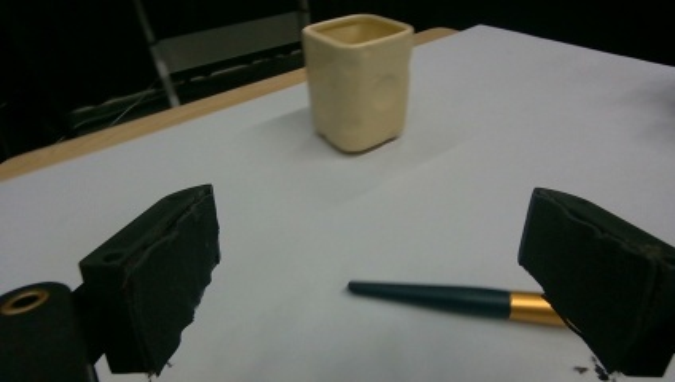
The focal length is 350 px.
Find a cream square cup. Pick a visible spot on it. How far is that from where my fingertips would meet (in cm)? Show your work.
Where the fingertips would meet: at (366, 214), depth: about 11.4 cm
Cream square cup: at (357, 45), depth: about 28.4 cm
Ahead = object depth - fingertip depth = 28.4 - 11.4 = 17.0 cm
Right of the fingertips: about 0.7 cm
Down from the fingertips: about -12.8 cm
Total distance = sqrt(ahead^2 + right^2 + down^2) = sqrt(17.0^2 + 0.7^2 + (-12.8)^2) = 21.3 cm
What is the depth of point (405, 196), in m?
0.31
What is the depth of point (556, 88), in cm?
45.8
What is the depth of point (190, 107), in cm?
50.6
